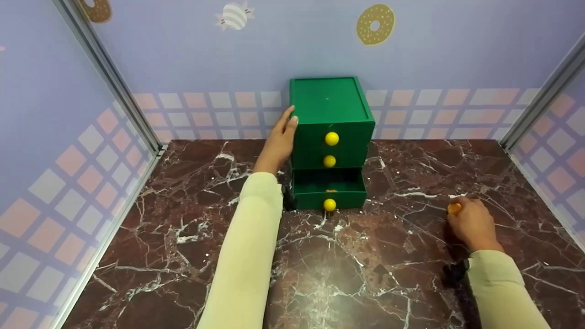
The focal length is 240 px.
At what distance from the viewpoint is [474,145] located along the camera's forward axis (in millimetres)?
781

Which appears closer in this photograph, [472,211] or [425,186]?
[472,211]

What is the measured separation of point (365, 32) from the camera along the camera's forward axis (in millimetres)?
588

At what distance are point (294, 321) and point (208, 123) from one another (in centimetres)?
62.1

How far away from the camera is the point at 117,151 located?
704mm

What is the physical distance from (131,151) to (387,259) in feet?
2.627

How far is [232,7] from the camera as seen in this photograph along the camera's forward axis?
55.7cm

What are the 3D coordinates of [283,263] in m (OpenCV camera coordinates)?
(-0.025, 0.213, 0.541)

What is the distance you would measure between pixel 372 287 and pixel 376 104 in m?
0.506

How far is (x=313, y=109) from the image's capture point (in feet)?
1.879

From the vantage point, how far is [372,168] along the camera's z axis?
726 millimetres

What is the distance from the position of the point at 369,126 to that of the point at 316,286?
14.40 inches

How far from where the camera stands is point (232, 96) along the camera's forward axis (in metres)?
0.723

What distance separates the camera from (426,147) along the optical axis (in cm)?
78.6

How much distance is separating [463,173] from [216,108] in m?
0.773

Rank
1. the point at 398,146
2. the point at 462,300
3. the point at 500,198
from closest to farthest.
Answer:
the point at 462,300, the point at 500,198, the point at 398,146

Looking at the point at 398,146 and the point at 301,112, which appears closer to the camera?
the point at 301,112

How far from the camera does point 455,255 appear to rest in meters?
0.541

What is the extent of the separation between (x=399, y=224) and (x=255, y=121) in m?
0.522

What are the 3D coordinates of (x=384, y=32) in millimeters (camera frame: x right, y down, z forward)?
(220, -334, 587)

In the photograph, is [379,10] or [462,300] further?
[379,10]

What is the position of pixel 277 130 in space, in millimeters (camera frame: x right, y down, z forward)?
(-37, -84, 518)

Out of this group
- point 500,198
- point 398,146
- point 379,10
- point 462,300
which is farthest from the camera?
point 398,146
